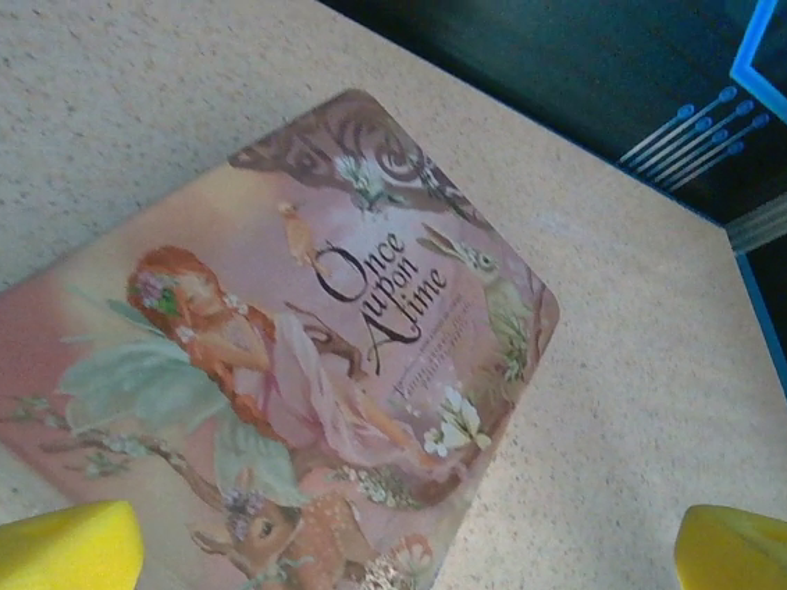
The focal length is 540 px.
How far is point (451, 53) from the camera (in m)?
0.532
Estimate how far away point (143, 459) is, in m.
0.169
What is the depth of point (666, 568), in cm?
42.2
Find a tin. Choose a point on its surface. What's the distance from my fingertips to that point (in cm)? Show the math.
Where the fingertips would meet: pixel (406, 532), depth: about 9.3 cm
Tin: pixel (302, 376), depth: about 21.2 cm
Forward = object depth - fingertip depth = 21.2 - 9.3 = 11.9 cm
Right of the fingertips: about -3.9 cm
Down from the fingertips: about -1.7 cm
Distance = sqrt(forward^2 + right^2 + down^2) = sqrt(11.9^2 + (-3.9)^2 + (-1.7)^2) = 12.6 cm
